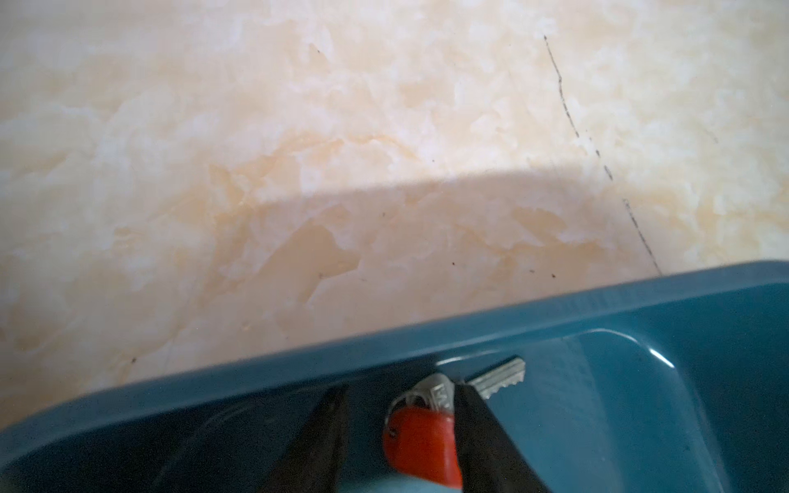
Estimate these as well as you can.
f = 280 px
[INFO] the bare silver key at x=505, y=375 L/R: right
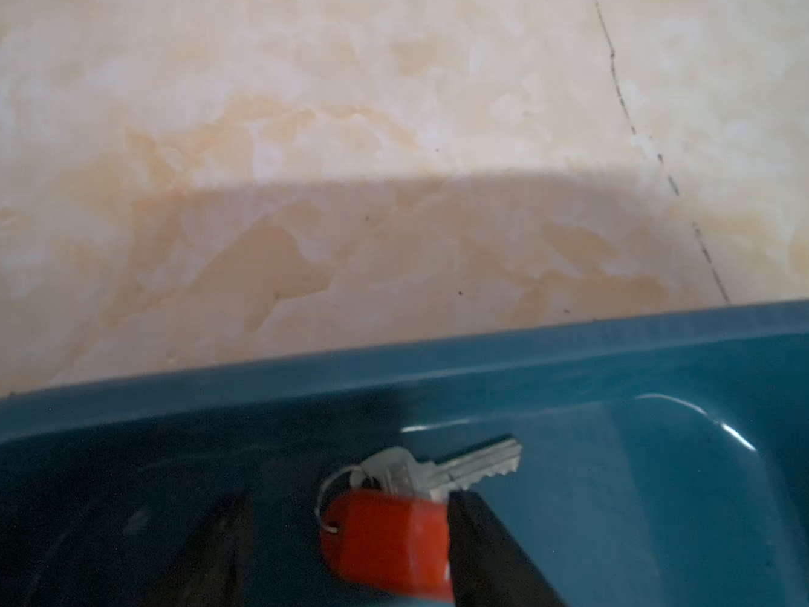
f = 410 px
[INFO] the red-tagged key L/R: right
